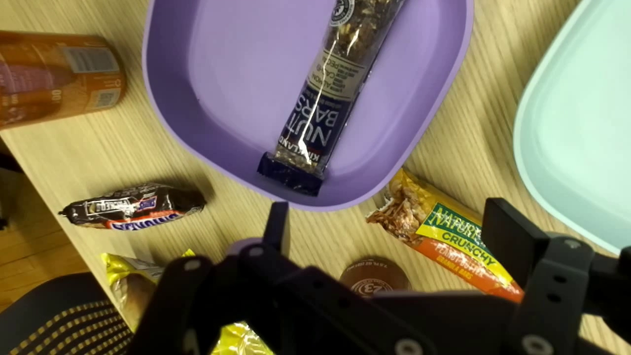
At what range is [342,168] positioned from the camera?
10.03 inches

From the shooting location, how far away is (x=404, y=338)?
0.231 ft

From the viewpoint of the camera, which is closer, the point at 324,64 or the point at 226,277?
the point at 226,277

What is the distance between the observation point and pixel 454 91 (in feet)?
0.736

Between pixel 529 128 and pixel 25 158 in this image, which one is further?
pixel 25 158

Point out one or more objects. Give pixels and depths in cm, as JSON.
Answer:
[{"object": "can", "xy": [376, 276], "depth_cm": 24.7}, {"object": "purple dish", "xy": [236, 74], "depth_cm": 25.3}, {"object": "dark blue nut bar", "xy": [325, 99], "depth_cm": 21.7}]

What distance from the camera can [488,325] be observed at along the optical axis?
0.083 meters

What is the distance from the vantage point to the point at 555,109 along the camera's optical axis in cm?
21.1

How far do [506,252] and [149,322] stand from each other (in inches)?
4.86

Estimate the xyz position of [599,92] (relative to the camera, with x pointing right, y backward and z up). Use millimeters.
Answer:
(159, -204, 46)

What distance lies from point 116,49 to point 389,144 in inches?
8.54

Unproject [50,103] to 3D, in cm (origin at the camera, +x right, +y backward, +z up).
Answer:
(-16.6, -22.3, 4.3)

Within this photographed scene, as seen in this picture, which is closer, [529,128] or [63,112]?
[529,128]

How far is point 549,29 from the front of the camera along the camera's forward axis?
0.663ft

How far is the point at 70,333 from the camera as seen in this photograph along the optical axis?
512 mm

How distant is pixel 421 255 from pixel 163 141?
0.218 metres

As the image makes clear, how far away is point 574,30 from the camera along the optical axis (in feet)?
0.638

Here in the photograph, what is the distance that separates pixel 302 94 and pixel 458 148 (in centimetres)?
10.7
